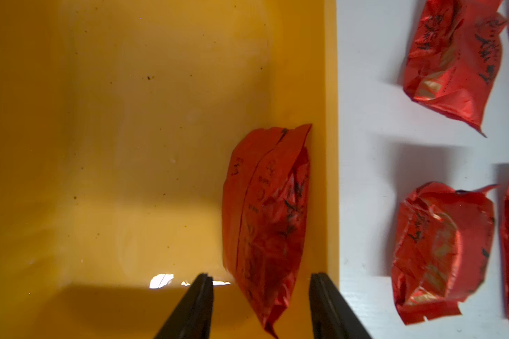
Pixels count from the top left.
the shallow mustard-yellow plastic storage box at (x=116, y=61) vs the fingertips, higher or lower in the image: higher
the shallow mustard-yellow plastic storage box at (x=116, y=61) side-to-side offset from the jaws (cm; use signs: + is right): -9.4
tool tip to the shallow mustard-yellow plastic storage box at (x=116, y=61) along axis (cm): 9.4
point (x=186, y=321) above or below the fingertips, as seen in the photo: below
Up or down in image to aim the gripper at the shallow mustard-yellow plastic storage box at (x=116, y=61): up
